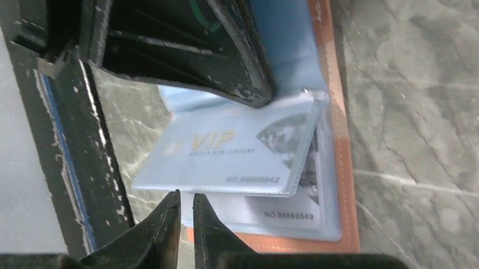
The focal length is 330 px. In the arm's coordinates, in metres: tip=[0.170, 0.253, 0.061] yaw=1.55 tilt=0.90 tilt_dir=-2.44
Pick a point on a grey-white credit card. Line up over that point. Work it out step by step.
Grey-white credit card: pixel (231, 148)
Going straight down, the gripper lands at: (247, 174)
Gap right in the picture ~ 0.008 m (as if seen from straight overhead; perspective puts the point's pixel left of the landing spot)
Gap up in the picture ~ 0.021 m
Picture right, in the arm's axes = (cos(yaw), sin(yaw)) = (cos(1.55), sin(1.55)) = (0.021, 1.000)
Picture up, in the arm's axes = (-sin(yaw), cos(yaw)) = (-1.000, 0.021)
Move = gap right * picture right + gap up * picture up = 0.008 * (0.021, 1.000) + 0.021 * (-1.000, 0.021) = (-0.021, 0.008) m
New position = tip + move = (0.170, 0.253) + (-0.021, 0.008) = (0.149, 0.261) m
Distance to move = sqrt((-0.021)**2 + 0.008**2) = 0.022 m
Lined up already (within 0.02 m)? 0.022 >= 0.02, so no
